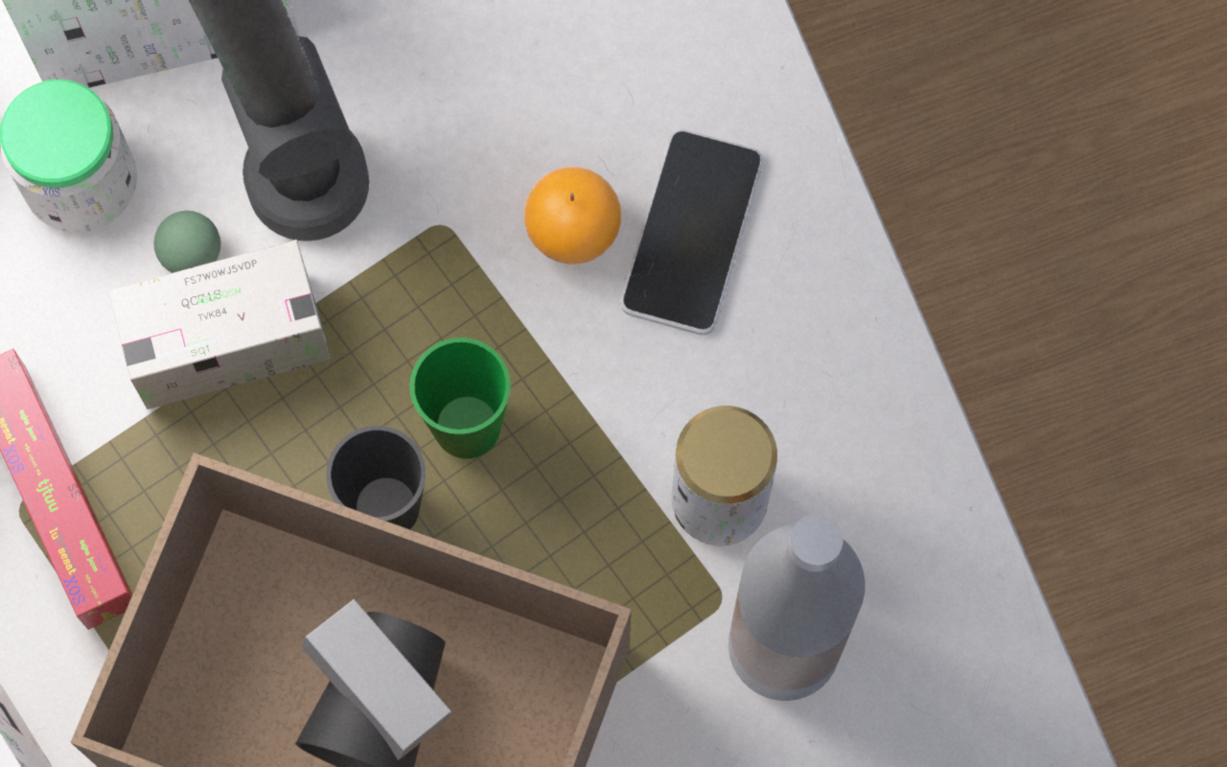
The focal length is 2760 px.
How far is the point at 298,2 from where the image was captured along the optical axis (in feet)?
6.56

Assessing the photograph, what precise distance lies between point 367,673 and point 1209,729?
1019 mm

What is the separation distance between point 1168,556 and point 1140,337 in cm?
21.3

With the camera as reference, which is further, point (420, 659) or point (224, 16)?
point (420, 659)

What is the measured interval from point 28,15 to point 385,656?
495 mm

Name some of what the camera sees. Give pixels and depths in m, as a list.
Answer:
- block (376, 678): 1.766 m
- ball (186, 241): 1.898 m

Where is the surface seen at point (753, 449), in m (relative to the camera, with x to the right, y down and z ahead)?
(0.090, 0.042, 1.776)

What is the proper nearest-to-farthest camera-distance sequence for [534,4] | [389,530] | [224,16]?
[224,16] → [389,530] → [534,4]

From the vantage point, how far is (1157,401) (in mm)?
2589

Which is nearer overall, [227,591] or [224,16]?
[224,16]

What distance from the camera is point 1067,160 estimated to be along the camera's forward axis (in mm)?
2659

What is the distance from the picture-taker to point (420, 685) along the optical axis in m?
1.77

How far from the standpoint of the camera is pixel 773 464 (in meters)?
1.77

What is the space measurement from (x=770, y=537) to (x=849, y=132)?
3.438 feet

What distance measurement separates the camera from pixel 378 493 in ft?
6.20

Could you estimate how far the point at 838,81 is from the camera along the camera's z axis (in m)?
2.68

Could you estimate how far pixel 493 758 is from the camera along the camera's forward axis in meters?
1.84

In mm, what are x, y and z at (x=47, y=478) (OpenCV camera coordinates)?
(-380, 64, 1851)
